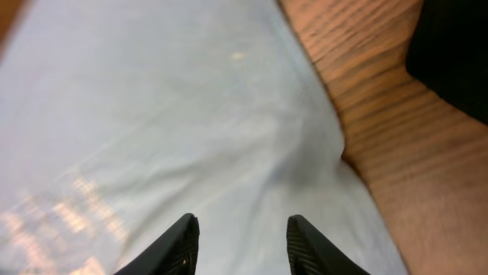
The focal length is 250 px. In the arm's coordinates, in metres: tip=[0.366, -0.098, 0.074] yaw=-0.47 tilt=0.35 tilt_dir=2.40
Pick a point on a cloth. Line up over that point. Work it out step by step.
Cloth: at (168, 118)
Going straight down, the gripper lands at: (284, 147)
Offset right in the picture ≈ -0.095 m
Offset up in the picture ≈ 0.010 m
Picture right, in the arm's axes = (cos(yaw), sin(yaw)) = (cos(-0.47), sin(-0.47)) = (0.892, -0.453)
Picture up, in the arm's axes = (-sin(yaw), cos(yaw)) = (0.453, 0.892)
Move = offset right * picture right + offset up * picture up = -0.095 * (0.892, -0.453) + 0.010 * (0.453, 0.892) = (-0.080, 0.052) m
Target = tip + move = (0.366, -0.098) + (-0.080, 0.052) = (0.286, -0.046) m
Distance to move = sqrt((-0.080)^2 + 0.052^2) = 0.095 m
Lined up to begin with (within 0.02 m)? 0.095 >= 0.02, so no
